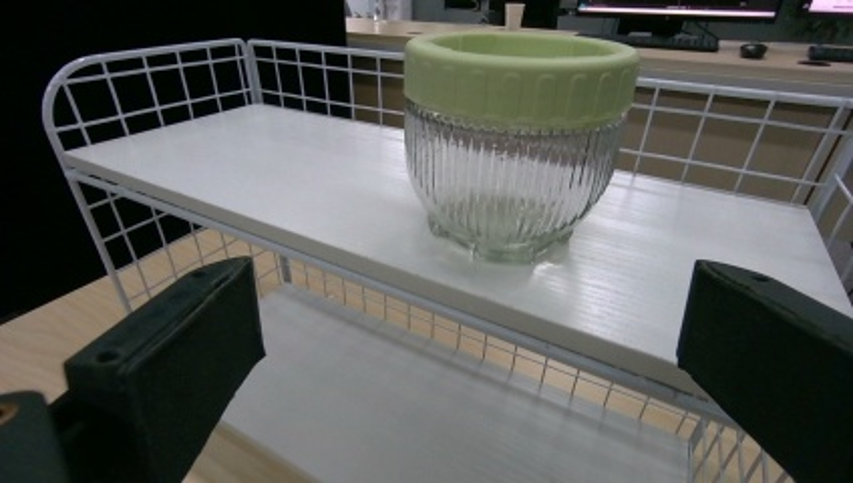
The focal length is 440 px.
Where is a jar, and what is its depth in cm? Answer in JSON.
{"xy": [520, 95], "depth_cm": 12.1}
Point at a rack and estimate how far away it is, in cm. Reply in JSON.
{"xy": [226, 139], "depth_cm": 28.7}
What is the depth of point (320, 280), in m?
0.485
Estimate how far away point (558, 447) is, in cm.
31.0
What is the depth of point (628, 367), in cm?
13.2
